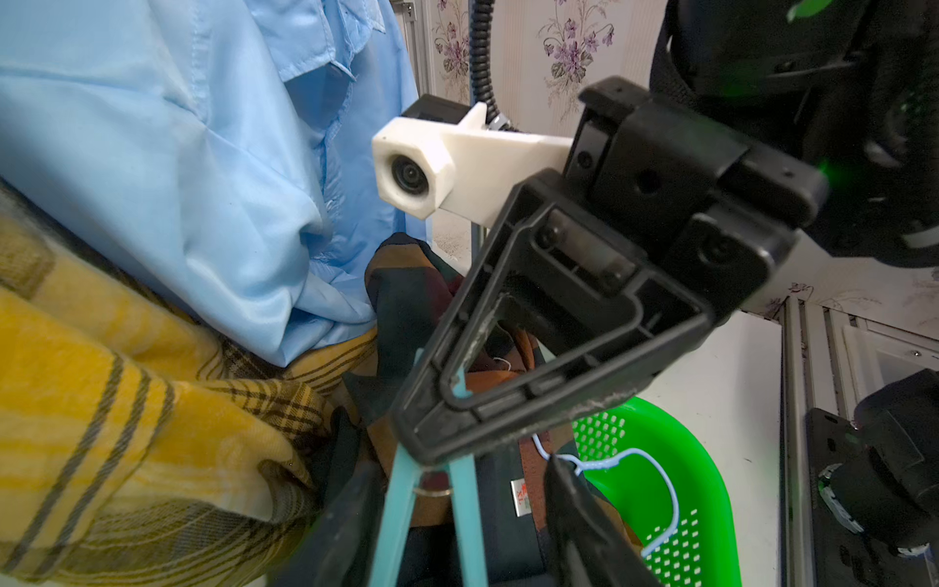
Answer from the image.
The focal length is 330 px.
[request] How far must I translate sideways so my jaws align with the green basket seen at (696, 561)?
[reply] Something like 0.158 metres right.
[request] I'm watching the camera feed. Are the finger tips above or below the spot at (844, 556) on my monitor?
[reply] The finger tips appear above the spot at (844, 556) in the picture.
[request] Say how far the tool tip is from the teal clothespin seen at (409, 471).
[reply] The fingertips are 0.021 metres from the teal clothespin seen at (409, 471).
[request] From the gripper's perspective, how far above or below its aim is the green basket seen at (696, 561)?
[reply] Nudge it 0.168 metres down.
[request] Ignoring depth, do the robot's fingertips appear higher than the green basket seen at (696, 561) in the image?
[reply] Yes.
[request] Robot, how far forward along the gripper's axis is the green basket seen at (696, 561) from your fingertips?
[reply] Around 0.059 metres forward.
